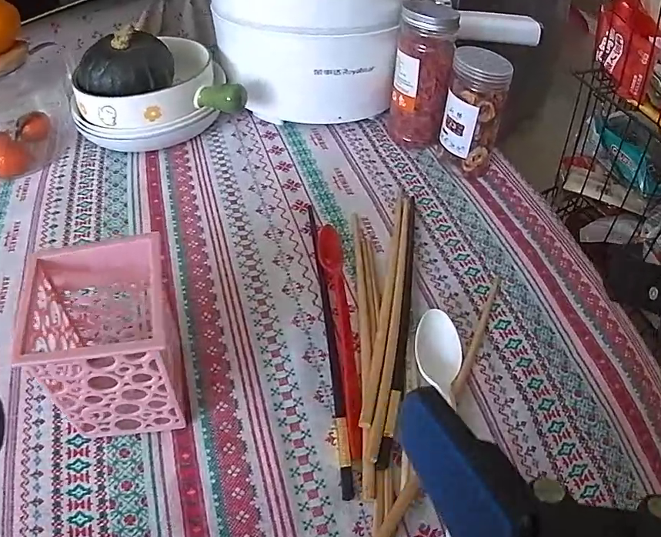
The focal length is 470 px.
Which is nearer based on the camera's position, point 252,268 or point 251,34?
point 252,268

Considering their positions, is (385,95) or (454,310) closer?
(454,310)

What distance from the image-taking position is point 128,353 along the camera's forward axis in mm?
192

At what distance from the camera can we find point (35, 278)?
21.5cm

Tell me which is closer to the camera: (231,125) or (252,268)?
(252,268)

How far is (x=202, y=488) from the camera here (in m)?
0.245

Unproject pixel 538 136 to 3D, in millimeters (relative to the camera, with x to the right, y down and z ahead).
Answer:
(582, -339, 1164)

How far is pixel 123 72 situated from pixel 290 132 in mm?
184

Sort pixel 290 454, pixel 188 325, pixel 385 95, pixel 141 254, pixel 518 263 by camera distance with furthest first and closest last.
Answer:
pixel 385 95 > pixel 518 263 > pixel 188 325 > pixel 290 454 > pixel 141 254

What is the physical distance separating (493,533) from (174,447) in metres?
0.232

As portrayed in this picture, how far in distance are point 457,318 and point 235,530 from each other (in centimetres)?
21.3

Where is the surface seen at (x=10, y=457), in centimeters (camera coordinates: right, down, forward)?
(-19.4, 12.5, 23.2)

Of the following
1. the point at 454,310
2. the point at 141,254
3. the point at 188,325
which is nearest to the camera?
the point at 141,254

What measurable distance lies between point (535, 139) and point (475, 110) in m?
0.874

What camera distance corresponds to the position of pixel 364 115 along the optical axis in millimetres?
491

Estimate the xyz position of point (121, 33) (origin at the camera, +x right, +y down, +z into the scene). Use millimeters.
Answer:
(-192, -233, 388)

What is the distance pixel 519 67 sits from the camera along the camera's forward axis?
965 mm

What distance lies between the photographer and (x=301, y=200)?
421mm

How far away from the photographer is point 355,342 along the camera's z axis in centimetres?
32.7

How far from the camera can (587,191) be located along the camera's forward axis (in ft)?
1.780

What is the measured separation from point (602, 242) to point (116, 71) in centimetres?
60.5

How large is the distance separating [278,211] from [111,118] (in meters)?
0.185

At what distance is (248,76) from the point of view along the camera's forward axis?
0.459m
